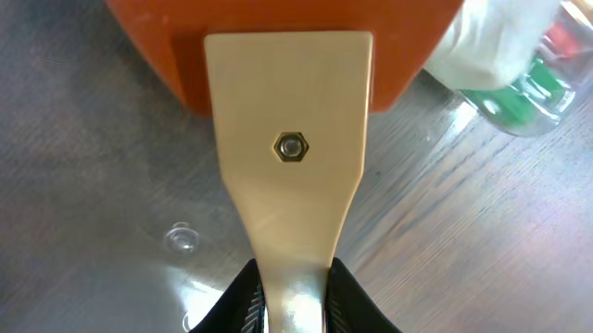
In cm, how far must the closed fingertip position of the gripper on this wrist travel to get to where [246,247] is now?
3.9

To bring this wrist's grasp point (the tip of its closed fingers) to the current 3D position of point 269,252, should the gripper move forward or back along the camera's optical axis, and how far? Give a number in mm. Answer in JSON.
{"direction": "back", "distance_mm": 19}

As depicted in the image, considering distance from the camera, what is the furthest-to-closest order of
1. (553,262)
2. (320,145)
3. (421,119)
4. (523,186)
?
(553,262) → (523,186) → (421,119) → (320,145)

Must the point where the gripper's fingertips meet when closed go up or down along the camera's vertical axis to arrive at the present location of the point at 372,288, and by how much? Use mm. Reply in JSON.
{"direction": "down", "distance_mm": 31}

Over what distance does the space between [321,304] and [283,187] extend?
0.135 feet

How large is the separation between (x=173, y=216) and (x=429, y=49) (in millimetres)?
101

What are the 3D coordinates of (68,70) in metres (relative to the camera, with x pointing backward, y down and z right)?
(-0.088, -0.029, -0.068)

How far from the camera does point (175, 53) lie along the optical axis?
6.1 cm

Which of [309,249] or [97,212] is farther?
[97,212]

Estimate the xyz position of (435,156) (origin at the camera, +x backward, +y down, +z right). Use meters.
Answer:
(-0.137, -0.005, 0.063)

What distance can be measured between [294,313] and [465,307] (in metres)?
0.155

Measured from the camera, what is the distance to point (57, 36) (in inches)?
3.33

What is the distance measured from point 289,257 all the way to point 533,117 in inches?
3.98

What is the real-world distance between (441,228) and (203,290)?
121 millimetres

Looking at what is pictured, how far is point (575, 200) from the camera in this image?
0.178 meters

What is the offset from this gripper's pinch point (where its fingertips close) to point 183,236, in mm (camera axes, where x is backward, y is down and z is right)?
(-24, -6, -44)

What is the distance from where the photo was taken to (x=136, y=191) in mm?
107

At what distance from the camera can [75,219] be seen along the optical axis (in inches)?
4.14

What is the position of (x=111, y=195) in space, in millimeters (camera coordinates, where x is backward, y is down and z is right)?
(-105, 10, -66)

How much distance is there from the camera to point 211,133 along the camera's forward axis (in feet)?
0.349

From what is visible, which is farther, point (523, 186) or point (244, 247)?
point (523, 186)

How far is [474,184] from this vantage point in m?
0.150

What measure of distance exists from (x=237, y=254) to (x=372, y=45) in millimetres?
102

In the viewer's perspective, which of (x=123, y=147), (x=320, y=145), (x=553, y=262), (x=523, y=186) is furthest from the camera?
(x=553, y=262)

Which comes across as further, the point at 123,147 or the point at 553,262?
the point at 553,262

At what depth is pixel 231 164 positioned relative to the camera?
66mm

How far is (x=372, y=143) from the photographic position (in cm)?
12.6
